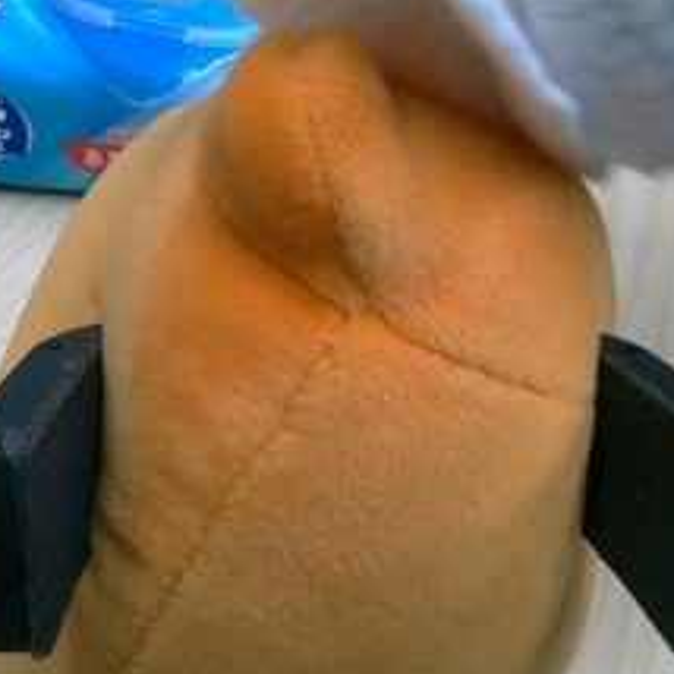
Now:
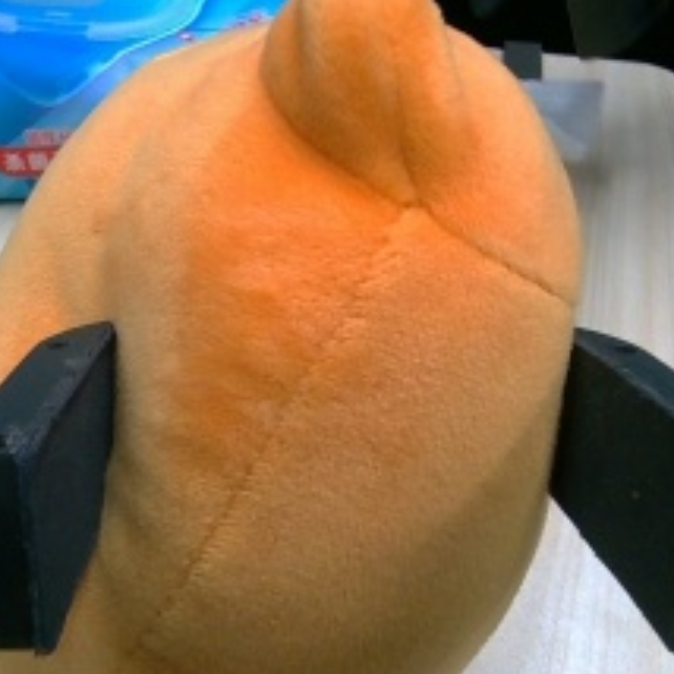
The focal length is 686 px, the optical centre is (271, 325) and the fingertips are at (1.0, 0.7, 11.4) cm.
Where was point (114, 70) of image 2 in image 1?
[209, 80]
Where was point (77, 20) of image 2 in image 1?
[174, 21]
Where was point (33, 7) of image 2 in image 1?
[130, 3]
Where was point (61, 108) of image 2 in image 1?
[149, 111]
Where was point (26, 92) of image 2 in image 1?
[117, 91]
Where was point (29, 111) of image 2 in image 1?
[117, 110]
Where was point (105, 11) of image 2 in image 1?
[202, 14]
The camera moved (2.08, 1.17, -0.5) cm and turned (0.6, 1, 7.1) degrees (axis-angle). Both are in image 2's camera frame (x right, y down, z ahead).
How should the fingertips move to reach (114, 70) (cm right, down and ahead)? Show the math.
Match in image 1: (209, 80)
Lens distortion: small
Corrected for the turn = (209, 80) rotated by (-0.6, -1, -7.1) degrees = (168, 98)
Parallax in x = 168 − 114 = 54 px
Pixels from centre = 168 − 271 = -103 px
Depth = (focal length × move right − pixels from centre × move ahead) ÷ parallax = (686 × 2.08 − (-103) × (-0.5)) ÷ 54 = (1426.88 − 51.5) ÷ 54 = 1375.38 ÷ 54 = 25.5 cm
Right of the camera = (x − centre x) × depth ÷ focal length = (114 − 271) × 25.5 ÷ 686 = -5.8 cm
Down from the camera = (y − centre y) × depth ÷ focal length = (70 − 325) × 25.5 ÷ 686 = -9.5 cm
Offset = (right, down, depth) − fingertips = (-5.8, -9.5, 25.5) − (1.0, 0.7, 11.4) = (-6.8, -10.2, 14.1) cm
Between the fingers? no
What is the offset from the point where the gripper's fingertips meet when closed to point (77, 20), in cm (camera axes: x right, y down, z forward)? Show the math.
Match in image 1: (174, 21)
Lens distortion: small
Corrected for the turn = (174, 21) rotated by (-0.6, -1, -7.1) degrees = (126, 44)
Parallax in x = 126 − 77 = 49 px
Pixels from centre = 126 − 271 = -145 px
Depth = (focal length × move right − pixels from centre × move ahead) ÷ parallax = (686 × 2.08 − (-145) × (-0.5)) ÷ 49 = (1426.88 − 72.5) ÷ 49 = 1354.38 ÷ 49 = 27.6 cm
Right of the camera = (x − centre x) × depth ÷ focal length = (77 − 271) × 27.6 ÷ 686 = -7.8 cm
Down from the camera = (y − centre y) × depth ÷ focal length = (20 − 325) × 27.6 ÷ 686 = -12.3 cm
Offset = (right, down, depth) − fingertips = (-7.8, -12.3, 27.6) − (1.0, 0.7, 11.4) = (-8.8, -13.0, 16.2) cm
Between the fingers? no
